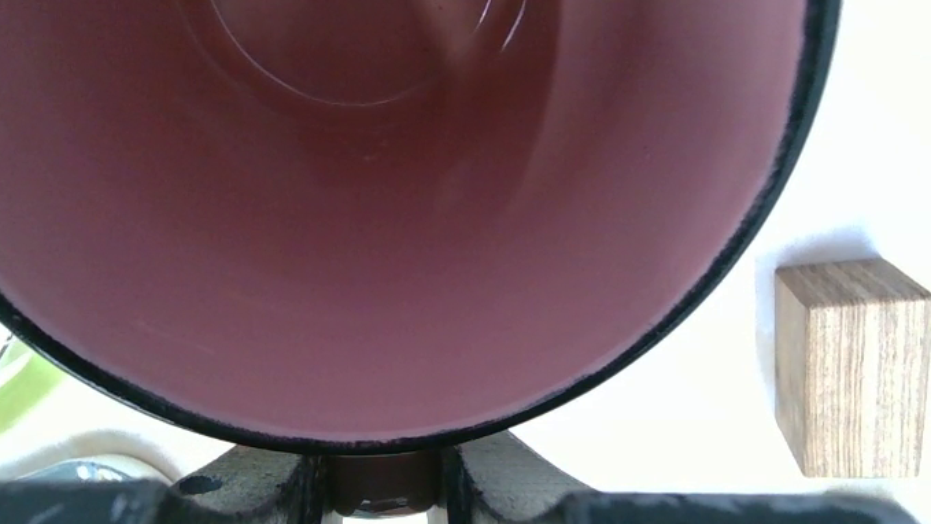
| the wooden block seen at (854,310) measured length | 6 cm |
